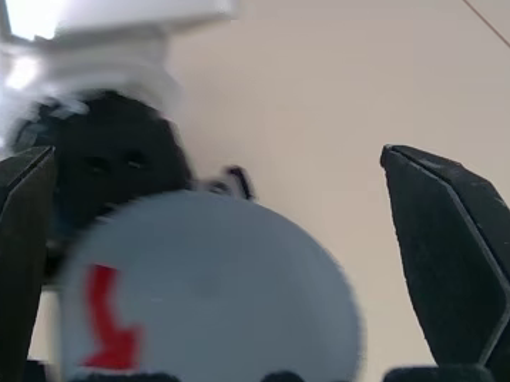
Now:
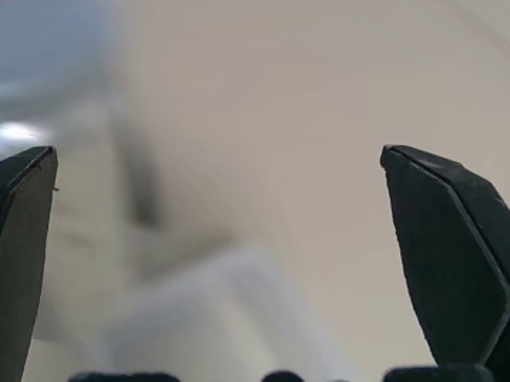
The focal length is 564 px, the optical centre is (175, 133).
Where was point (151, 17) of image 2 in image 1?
[287, 119]
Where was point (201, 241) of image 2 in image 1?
out of view
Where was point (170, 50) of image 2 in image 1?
[303, 162]
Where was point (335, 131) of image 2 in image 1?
hidden
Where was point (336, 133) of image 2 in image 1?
hidden
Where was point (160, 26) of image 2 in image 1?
[295, 131]
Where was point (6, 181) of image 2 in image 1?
on the gripper
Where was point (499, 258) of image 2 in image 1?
on the gripper
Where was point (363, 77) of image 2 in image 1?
out of view
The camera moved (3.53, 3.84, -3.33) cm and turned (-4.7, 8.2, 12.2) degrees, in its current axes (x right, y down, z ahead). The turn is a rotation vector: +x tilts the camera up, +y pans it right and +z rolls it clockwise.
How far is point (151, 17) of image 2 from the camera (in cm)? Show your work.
In image 1: (287, 119)
Lens distortion: small
Without the rotation = (287, 119) rotated by (4.7, -8.2, -12.2) degrees = (196, 59)
Disparity in x = 196 - 151 = 45 px
Pixels from centre = 196 - 175 = 21 px
Depth = (focal length × move right - pixels from centre × move ahead) / disparity = (564 × 3.53 - 21 × (-3.33)) / 45 = (1990.92 - (-69.93)) / 45 = 2060.85 / 45 = 45.8 cm
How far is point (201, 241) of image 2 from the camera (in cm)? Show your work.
In image 1: out of view, so can't triangulate
Depth ≈ 31.3 cm
